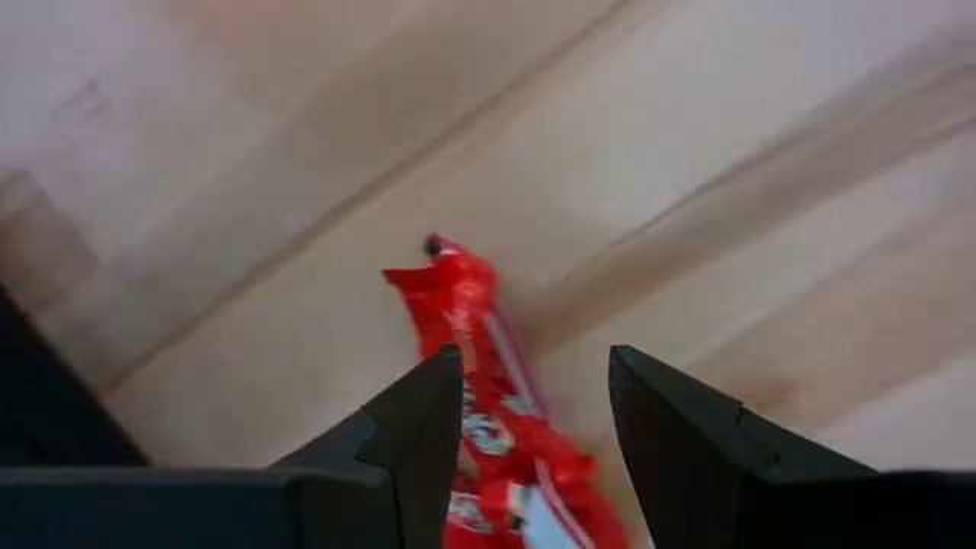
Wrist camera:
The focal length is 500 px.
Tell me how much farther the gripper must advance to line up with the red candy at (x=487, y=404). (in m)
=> ~0.020 m
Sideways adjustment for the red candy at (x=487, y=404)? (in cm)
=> 1.2 cm left
